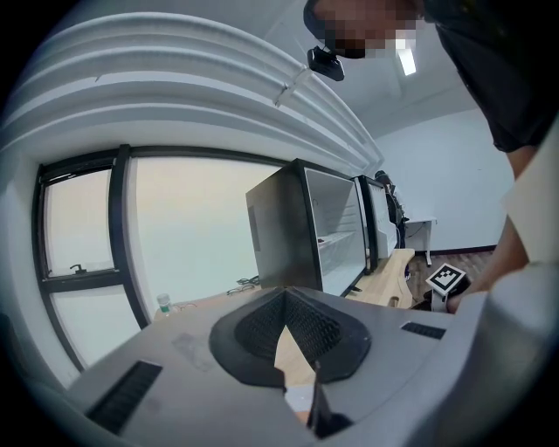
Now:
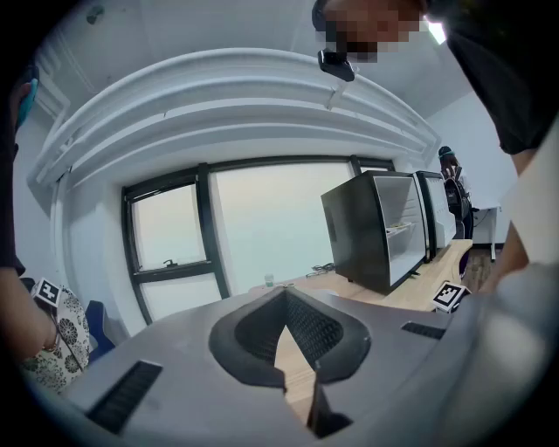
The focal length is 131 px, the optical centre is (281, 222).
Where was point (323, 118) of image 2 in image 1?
[269, 115]
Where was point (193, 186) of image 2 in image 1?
[109, 172]
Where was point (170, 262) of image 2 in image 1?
[79, 267]
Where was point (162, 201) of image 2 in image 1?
[75, 187]
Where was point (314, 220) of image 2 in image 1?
[246, 224]
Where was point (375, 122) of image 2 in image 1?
[322, 132]
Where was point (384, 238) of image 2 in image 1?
[314, 247]
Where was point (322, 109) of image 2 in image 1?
[269, 105]
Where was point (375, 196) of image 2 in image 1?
[303, 193]
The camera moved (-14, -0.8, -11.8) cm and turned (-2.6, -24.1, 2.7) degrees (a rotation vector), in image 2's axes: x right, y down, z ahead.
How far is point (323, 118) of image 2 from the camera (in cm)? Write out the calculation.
Same point in image 1: (269, 115)
Lens distortion: too large to triangulate
Estimated depth: about 103.9 cm
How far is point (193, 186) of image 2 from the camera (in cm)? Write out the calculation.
Same point in image 1: (109, 172)
Lens distortion: too large to triangulate
Estimated depth: about 101.5 cm
